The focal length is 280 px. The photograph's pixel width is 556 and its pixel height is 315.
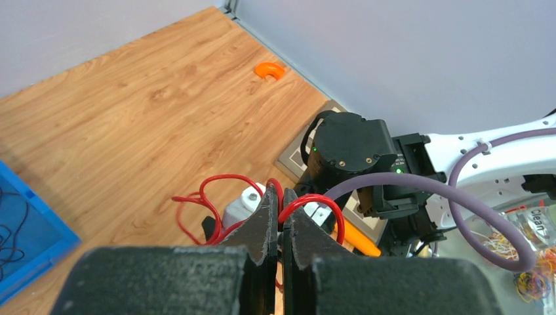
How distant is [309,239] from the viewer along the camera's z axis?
0.082m

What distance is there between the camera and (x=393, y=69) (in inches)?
30.37

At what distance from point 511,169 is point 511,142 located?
3.0cm

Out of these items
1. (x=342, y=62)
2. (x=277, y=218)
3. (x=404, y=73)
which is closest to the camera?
(x=277, y=218)

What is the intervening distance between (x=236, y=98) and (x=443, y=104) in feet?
1.808

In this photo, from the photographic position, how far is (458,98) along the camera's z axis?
726 millimetres

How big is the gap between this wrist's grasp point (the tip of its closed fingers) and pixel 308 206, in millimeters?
115

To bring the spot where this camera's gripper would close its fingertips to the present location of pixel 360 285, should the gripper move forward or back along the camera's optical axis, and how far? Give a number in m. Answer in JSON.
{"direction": "back", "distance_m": 0.118}

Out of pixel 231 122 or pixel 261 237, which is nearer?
pixel 261 237

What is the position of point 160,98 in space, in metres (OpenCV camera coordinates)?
(-0.272, -0.137, 0.625)

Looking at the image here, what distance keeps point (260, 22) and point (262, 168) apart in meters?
0.527

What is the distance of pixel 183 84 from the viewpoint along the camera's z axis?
66.5cm

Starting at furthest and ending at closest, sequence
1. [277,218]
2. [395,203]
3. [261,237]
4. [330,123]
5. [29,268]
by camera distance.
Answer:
[29,268] > [395,203] > [330,123] > [277,218] > [261,237]

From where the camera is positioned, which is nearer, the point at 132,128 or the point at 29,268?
the point at 29,268

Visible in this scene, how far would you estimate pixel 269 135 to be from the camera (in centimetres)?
69.1

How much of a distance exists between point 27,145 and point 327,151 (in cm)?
54.1

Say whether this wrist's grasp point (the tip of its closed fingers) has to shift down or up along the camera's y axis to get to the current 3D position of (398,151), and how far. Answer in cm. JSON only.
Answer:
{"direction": "up", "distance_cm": 2.7}

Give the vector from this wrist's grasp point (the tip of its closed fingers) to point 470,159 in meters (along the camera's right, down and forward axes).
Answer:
(0.197, -0.019, 0.144)

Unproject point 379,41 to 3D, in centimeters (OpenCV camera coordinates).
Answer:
(25.3, -31.4, 74.2)

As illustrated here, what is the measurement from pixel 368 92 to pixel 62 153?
765 mm

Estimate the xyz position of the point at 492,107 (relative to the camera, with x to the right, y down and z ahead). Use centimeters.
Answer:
(52.1, -13.0, 69.9)

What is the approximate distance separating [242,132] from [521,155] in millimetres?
512

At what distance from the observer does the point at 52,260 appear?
387 millimetres

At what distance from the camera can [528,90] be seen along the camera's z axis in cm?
63.6

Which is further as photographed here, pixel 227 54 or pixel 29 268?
pixel 227 54

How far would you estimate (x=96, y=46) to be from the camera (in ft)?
1.947

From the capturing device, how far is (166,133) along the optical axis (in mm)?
591
